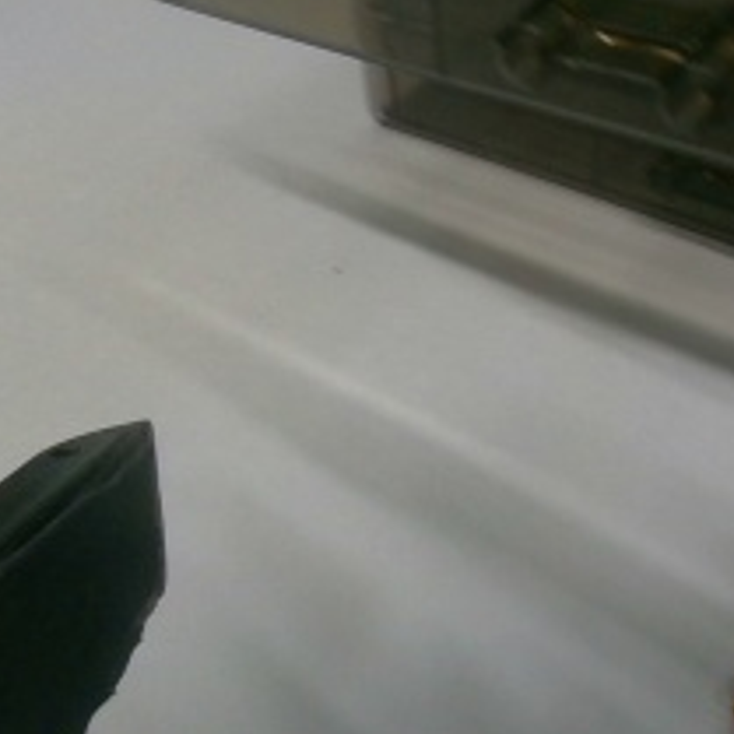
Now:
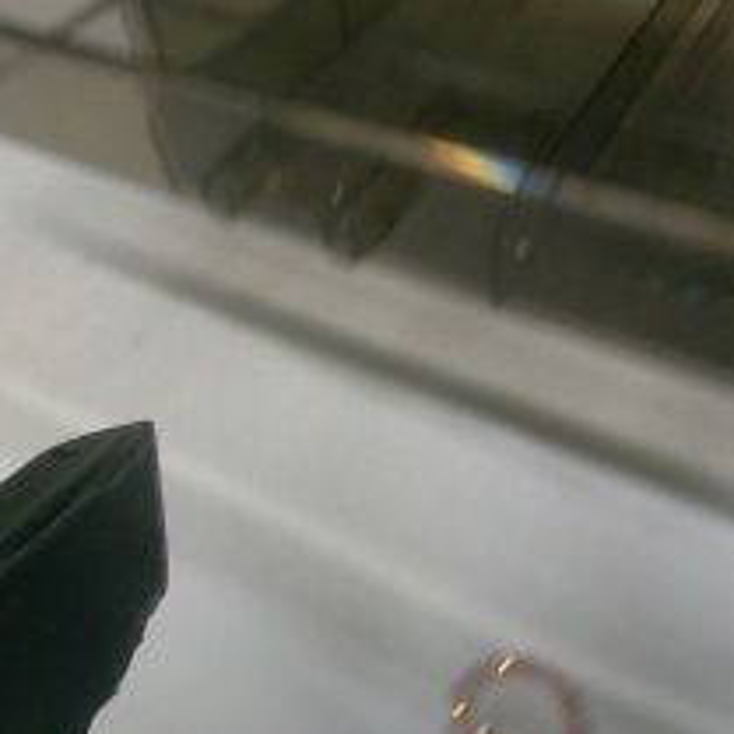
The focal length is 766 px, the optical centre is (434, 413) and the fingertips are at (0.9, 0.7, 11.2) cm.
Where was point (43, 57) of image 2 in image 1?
out of view
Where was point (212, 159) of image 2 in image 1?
[515, 9]
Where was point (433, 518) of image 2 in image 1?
[688, 484]
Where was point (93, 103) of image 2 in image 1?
out of view
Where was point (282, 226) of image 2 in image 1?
[606, 91]
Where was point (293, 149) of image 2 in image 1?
out of view
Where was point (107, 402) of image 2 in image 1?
[304, 333]
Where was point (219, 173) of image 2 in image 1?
[525, 25]
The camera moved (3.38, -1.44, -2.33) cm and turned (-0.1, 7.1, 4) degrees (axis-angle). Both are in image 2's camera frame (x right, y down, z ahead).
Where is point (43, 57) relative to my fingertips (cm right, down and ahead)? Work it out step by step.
Match in image 1: out of view, so can't triangulate
Estimated depth: about 14.2 cm
Right of the camera = (x - centre x) * depth / focal length = (43 - 434) * 14.2 / 766 = -7.2 cm
Down from the camera = (y - centre y) * depth / focal length = (57 - 413) * 14.2 / 766 = -6.6 cm
Offset = (right, down, depth) - fingertips = (-7.2, -6.6, 14.2) - (0.9, 0.7, 11.2) = (-8.1, -7.3, 3.0) cm
Would the fingertips close on that exact spot? no
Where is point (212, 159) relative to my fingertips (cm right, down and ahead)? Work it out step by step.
Match in image 1: (515, 9)
Lens distortion: small
With the camera's turn undone = (515, 9) rotated by (0.1, -7.1, -4) degrees = (392, 7)
Parallax in x = 392 - 212 = 180 px
Pixels from centre = 392 - 434 = -42 px
Depth = (focal length * move right - pixels from centre * move ahead) / parallax = (766 * 3.38 - (-42) * (-2.33)) / 180 = (2589.08 - 97.86) / 180 = 2491.22 / 180 = 13.8 cm
Right of the camera = (x - centre x) * depth / focal length = (212 - 434) * 13.8 / 766 = -4.0 cm
Down from the camera = (y - centre y) * depth / focal length = (159 - 413) * 13.8 / 766 = -4.6 cm
Offset = (right, down, depth) - fingertips = (-4.0, -4.6, 13.8) - (0.9, 0.7, 11.2) = (-4.9, -5.3, 2.6) cm
Would the fingertips close on that exact spot? no
